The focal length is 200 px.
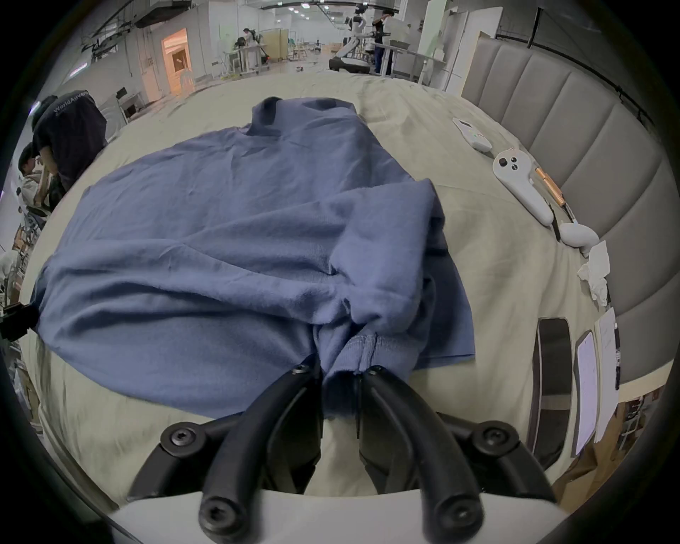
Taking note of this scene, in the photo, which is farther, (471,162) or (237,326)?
(471,162)

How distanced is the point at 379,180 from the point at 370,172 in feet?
0.03

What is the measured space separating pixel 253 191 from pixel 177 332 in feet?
0.43

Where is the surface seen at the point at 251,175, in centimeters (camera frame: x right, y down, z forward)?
(-8.6, -9.3, 16.7)

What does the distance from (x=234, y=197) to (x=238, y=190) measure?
0.41 inches

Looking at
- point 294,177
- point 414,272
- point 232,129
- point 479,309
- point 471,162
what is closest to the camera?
point 414,272

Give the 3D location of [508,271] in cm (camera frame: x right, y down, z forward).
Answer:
(15.5, -0.1, 14.4)

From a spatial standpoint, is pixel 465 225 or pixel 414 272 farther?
pixel 465 225

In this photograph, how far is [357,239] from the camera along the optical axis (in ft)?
0.39

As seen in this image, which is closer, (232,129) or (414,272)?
(414,272)

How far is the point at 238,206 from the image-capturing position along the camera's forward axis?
14.9cm

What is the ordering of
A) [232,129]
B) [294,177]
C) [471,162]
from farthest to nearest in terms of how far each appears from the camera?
[471,162]
[232,129]
[294,177]

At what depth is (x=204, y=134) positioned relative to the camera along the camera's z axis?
20.2 centimetres

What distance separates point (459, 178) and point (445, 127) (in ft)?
0.62

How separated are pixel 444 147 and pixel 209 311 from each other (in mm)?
344

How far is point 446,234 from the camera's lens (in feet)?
0.51

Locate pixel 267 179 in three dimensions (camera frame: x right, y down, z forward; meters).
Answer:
(-0.067, -0.086, 0.164)

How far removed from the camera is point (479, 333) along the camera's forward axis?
0.12 meters

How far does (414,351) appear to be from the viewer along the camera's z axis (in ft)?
0.33

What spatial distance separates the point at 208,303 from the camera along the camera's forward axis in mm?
113

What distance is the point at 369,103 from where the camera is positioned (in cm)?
29.8

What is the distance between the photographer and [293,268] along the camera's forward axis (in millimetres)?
124

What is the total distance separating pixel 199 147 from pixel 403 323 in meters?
0.31
